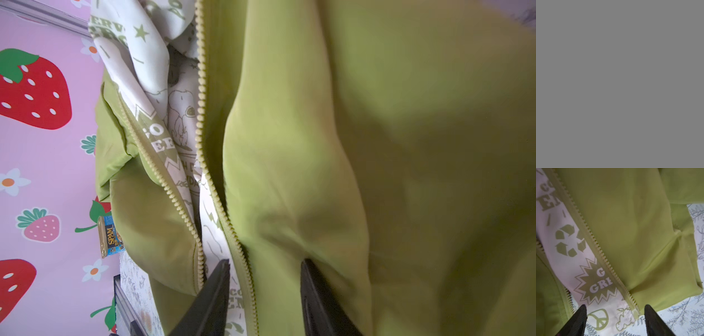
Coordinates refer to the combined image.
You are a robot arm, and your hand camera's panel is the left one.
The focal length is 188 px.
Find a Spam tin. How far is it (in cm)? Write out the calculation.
Location: (110, 236)
Endpoints: (108, 215), (113, 253)
Size in pixels = √((113 − 108)² + (253 − 215)²) = 38 px
Physical size ≈ 9.6 cm
Distance from the camera = focal length × physical size / size in pixels = 188 × 9.6 / 38 = 47.5 cm
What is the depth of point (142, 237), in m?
0.17
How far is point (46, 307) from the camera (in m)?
0.52
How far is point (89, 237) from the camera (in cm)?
58.0
